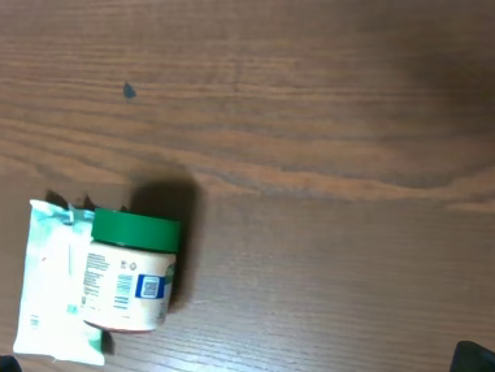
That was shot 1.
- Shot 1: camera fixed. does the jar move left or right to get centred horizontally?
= right
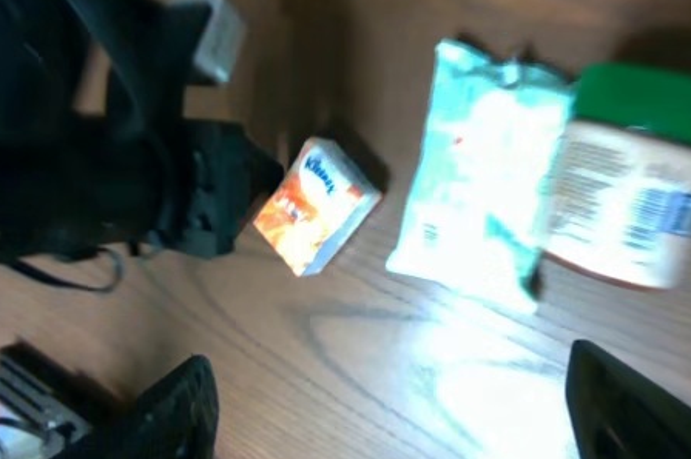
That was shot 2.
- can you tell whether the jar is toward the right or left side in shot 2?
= right
